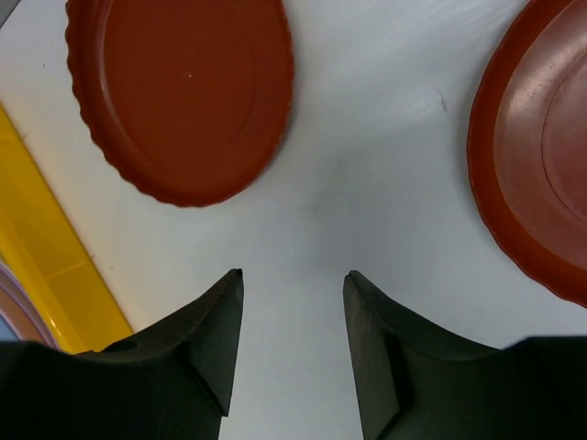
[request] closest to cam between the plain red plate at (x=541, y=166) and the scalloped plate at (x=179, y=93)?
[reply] The plain red plate, by the look of it.
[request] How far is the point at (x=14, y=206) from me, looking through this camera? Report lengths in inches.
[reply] It's roughly 11.5 in from the lens.
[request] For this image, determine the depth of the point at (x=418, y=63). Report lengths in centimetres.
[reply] Somewhere near 18.2 cm.
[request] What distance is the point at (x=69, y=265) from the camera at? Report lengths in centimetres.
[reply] Roughly 31.4 cm from the viewpoint.
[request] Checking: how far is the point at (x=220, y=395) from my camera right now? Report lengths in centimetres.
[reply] I'd estimate 10.0 cm.
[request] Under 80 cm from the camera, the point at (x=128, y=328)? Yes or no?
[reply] yes
